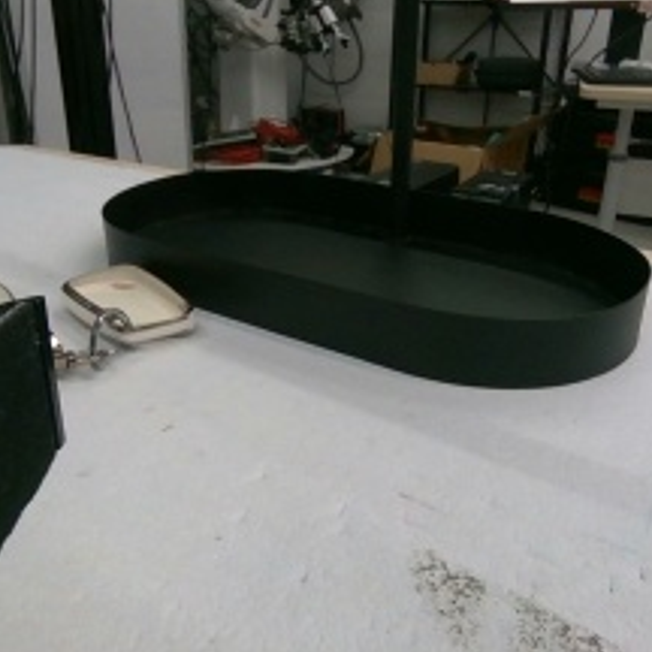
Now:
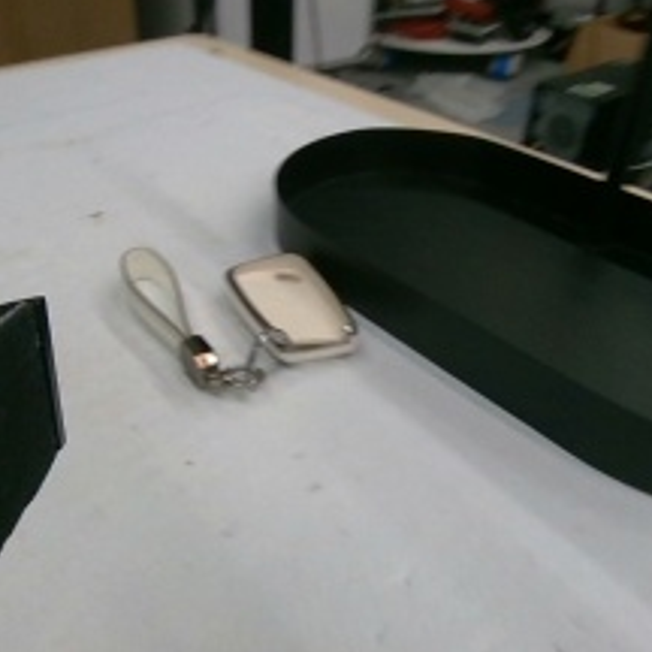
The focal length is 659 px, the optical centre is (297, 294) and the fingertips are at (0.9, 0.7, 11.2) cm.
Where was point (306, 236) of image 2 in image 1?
[139, 244]
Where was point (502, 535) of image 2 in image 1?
[344, 431]
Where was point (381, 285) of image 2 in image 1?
[218, 273]
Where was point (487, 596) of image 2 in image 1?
[336, 472]
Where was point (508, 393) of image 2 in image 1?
[337, 337]
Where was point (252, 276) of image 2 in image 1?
[88, 287]
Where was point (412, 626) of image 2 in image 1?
[272, 504]
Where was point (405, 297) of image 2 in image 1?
[240, 282]
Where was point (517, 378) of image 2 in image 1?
[340, 317]
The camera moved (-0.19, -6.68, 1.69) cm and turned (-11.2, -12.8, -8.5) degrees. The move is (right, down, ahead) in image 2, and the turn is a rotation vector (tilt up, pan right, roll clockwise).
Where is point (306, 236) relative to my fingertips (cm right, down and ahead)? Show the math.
Match in image 1: (139, 244)
Lens distortion: small
With the camera's turn undone = (139, 244) rotated by (11.2, 12.8, 8.5) degrees = (305, 101)
Disparity in y = 101 - 236 = -135 px
Pixels from centre = 101 - 294 = -193 px
Depth = (focal length × move down - pixels from centre × move ahead) / disparity = (659 × (-6.68) - (-193) × 1.69) / (-135) = (-4402.12 - (-326.17)) / (-135) = -4075.95 / (-135) = 30.2 cm
Right of the camera = (x - centre x) × depth / focal length = (306 - 297) × 30.2 / 659 = 0.4 cm
Down from the camera = (y - centre y) × depth / focal length = (236 - 294) × 30.2 / 659 = -2.7 cm
Offset = (right, down, depth) - fingertips = (0.4, -2.7, 30.2) - (0.9, 0.7, 11.2) = (-0.5, -3.4, 19.0) cm
Between the fingers? no
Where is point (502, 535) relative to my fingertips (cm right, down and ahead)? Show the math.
Match in image 1: (344, 431)
Lens distortion: small
With the camera's turn undone = (344, 431) rotated by (11.2, 12.8, 8.5) degrees = (482, 320)
Disparity in y = 320 - 535 = -215 px
Pixels from centre = 320 - 294 = 26 px
Depth = (focal length × move down - pixels from centre × move ahead) / disparity = (659 × (-6.68) - 26 × 1.69) / (-215) = (-4402.12 - 43.94) / (-215) = -4446.06 / (-215) = 20.7 cm
Right of the camera = (x - centre x) × depth / focal length = (502 - 297) × 20.7 / 659 = 6.4 cm
Down from the camera = (y - centre y) × depth / focal length = (535 - 294) × 20.7 / 659 = 7.6 cm
Offset = (right, down, depth) - fingertips = (6.4, 7.6, 20.7) - (0.9, 0.7, 11.2) = (5.5, 6.9, 9.5) cm
Between the fingers? no
